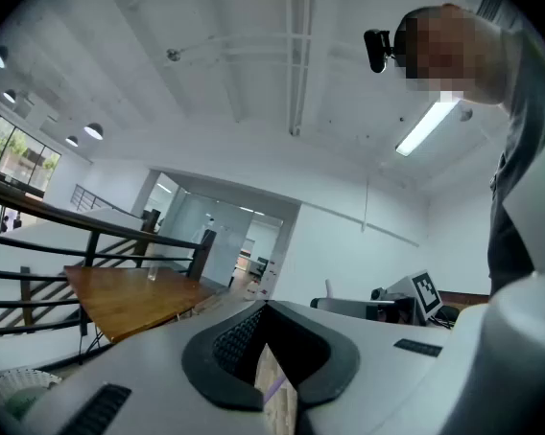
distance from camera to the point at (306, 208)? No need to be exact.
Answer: approx. 88 inches
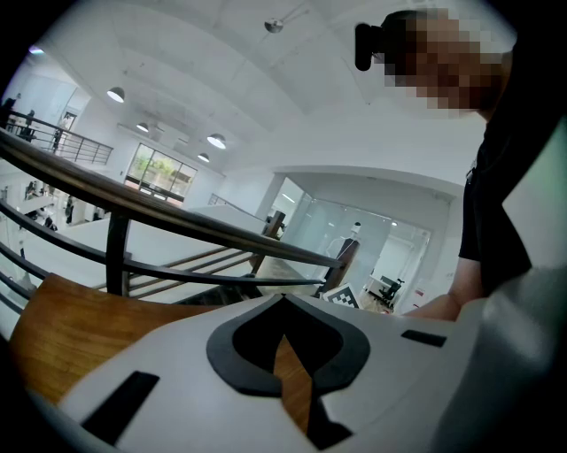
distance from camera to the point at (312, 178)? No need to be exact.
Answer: approx. 127 inches
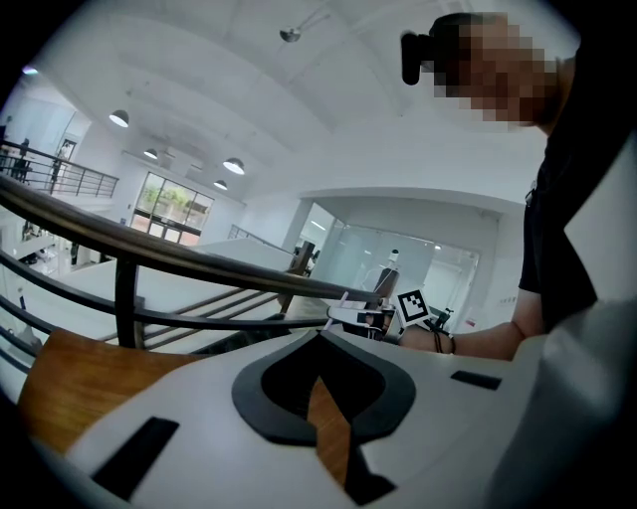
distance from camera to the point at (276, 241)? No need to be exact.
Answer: approx. 140 inches
